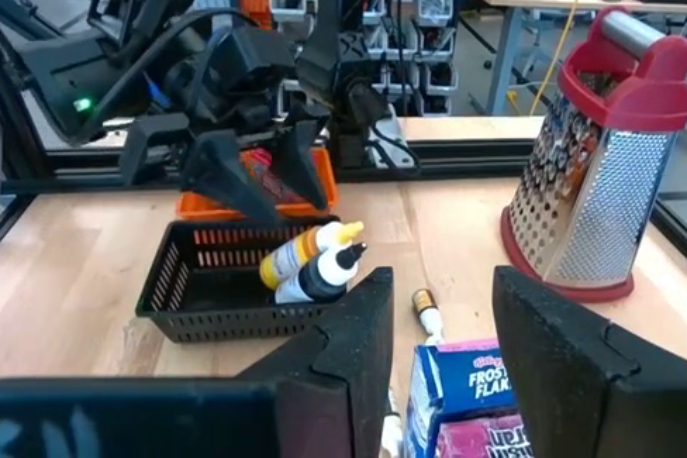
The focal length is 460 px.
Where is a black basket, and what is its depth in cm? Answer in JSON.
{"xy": [206, 317], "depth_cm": 35.5}
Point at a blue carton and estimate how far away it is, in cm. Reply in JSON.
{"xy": [459, 375], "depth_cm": 22.4}
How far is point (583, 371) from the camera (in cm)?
6.3
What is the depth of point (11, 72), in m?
0.457
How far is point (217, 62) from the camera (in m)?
0.328
